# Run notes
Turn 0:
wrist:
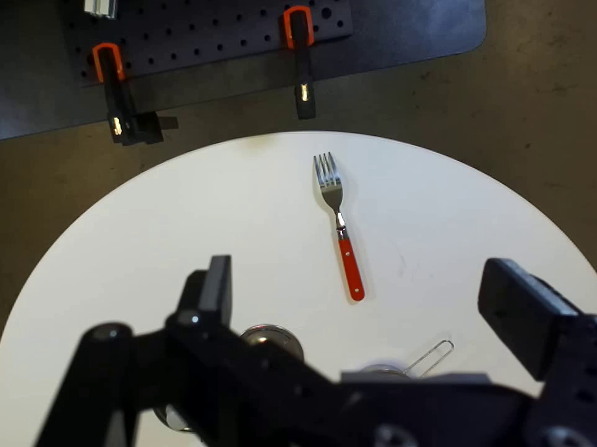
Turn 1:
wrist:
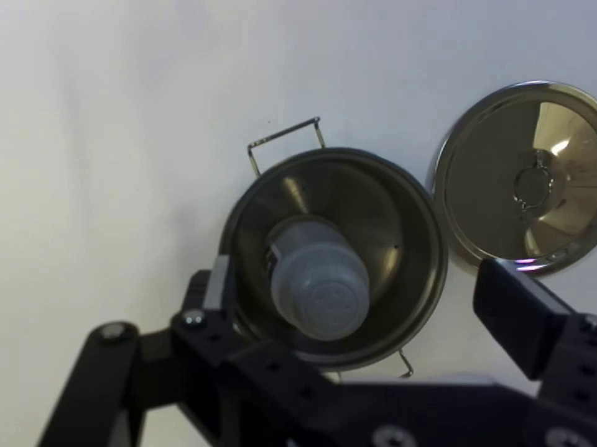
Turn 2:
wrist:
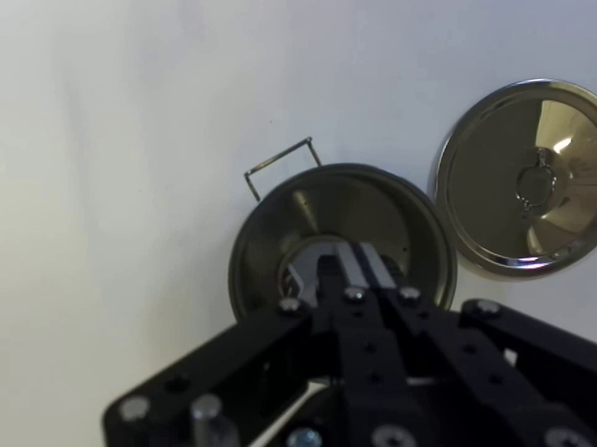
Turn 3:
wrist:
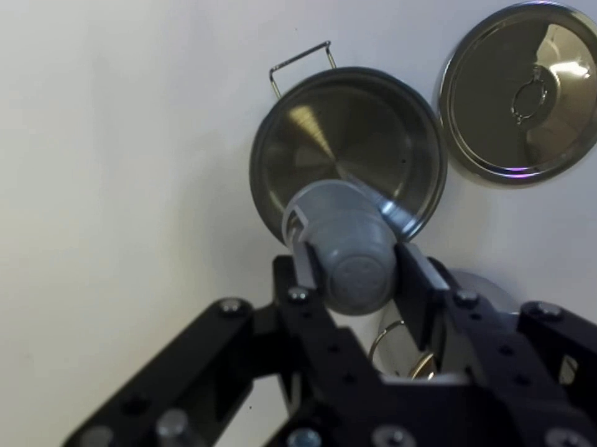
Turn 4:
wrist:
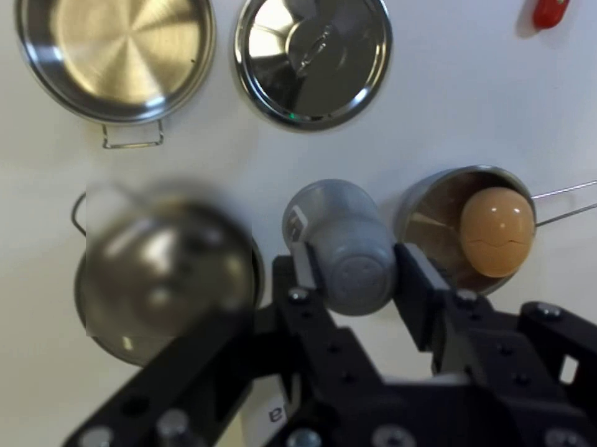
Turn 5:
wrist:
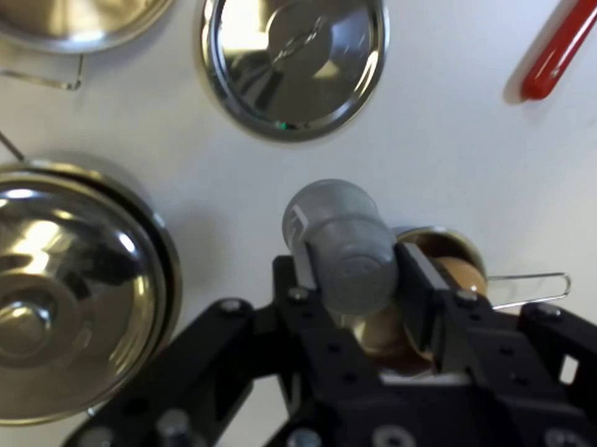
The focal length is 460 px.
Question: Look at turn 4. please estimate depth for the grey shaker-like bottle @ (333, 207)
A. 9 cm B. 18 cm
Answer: B. 18 cm

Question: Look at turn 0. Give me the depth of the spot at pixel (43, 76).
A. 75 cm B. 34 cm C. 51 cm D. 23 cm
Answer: C. 51 cm

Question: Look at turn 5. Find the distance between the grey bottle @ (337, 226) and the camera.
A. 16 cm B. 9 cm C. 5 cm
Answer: A. 16 cm

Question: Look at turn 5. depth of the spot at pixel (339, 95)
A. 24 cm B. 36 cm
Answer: A. 24 cm

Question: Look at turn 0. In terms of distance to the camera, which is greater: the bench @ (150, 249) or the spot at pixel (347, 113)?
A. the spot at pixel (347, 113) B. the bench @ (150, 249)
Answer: A. the spot at pixel (347, 113)

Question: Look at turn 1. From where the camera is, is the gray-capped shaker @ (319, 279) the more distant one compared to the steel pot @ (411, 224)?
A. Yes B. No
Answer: B. No

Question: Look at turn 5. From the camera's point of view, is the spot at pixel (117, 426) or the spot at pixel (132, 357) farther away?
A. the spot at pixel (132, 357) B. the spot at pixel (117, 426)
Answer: A. the spot at pixel (132, 357)

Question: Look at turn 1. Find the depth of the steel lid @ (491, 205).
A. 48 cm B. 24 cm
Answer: B. 24 cm

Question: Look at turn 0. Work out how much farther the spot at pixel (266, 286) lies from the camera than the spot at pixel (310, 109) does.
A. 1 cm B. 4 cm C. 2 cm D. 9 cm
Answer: D. 9 cm

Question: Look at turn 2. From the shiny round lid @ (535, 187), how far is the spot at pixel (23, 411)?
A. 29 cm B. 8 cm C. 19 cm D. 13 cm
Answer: A. 29 cm

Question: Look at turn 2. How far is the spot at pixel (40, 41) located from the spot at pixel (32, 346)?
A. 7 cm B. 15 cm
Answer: B. 15 cm

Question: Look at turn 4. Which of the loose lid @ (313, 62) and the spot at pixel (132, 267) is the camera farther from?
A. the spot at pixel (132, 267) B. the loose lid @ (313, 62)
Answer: B. the loose lid @ (313, 62)

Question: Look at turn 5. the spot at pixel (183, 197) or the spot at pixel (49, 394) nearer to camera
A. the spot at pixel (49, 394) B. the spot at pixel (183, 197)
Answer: A. the spot at pixel (49, 394)

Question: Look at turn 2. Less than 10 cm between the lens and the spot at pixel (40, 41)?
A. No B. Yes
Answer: A. No

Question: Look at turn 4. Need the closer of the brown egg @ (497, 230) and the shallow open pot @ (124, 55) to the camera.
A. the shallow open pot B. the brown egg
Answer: A. the shallow open pot

